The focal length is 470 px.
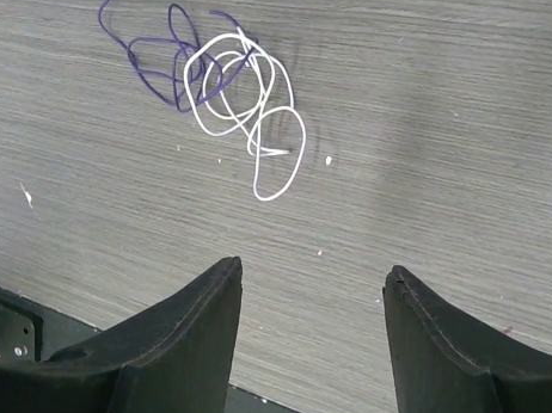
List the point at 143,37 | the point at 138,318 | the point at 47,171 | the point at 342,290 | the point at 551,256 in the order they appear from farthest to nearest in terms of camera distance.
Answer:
the point at 47,171 > the point at 143,37 > the point at 342,290 > the point at 551,256 > the point at 138,318

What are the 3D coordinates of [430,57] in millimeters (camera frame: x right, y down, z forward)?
(87, -84, 258)

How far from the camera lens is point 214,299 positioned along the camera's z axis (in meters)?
0.113

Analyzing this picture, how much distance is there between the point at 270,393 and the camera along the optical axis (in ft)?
1.157

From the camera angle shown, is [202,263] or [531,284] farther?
[202,263]

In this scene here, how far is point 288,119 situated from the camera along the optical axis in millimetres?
303

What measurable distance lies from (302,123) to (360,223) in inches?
2.86

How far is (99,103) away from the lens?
36.8 centimetres

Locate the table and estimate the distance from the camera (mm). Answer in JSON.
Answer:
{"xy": [509, 74], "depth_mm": 242}

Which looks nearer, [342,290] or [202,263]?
[342,290]

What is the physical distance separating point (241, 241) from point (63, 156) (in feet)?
0.561

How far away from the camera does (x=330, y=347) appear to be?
32.3 cm

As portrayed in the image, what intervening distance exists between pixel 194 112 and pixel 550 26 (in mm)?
225

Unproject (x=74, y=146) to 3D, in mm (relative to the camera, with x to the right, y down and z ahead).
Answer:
(-159, -48, 388)

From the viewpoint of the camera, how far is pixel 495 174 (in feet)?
0.834

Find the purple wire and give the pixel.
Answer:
(151, 56)

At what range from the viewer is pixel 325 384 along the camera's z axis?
0.330 m

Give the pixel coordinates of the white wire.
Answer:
(240,98)

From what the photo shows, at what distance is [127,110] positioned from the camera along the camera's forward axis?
1.174 ft

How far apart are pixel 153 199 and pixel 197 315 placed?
0.909 feet
